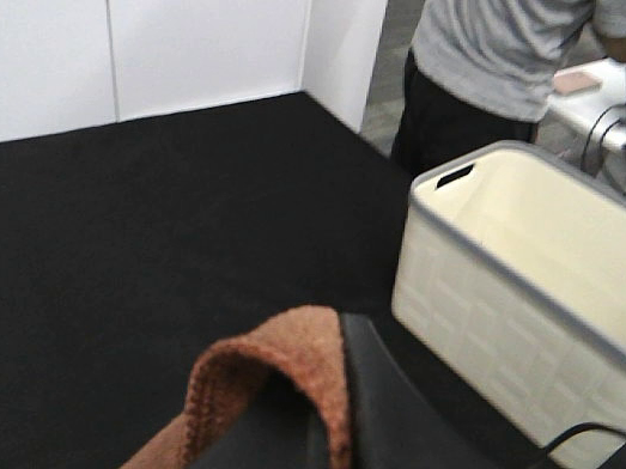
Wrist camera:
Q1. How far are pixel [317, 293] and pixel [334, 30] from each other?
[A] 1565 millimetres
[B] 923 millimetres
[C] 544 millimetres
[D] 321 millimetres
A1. B

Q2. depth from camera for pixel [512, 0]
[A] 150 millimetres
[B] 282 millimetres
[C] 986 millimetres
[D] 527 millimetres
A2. C

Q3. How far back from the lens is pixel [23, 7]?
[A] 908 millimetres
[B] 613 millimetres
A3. A

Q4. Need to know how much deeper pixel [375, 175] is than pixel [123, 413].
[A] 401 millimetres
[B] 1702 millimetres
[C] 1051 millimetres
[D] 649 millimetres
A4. A

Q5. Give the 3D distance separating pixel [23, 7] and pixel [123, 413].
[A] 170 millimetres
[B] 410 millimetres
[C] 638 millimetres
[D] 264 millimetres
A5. C

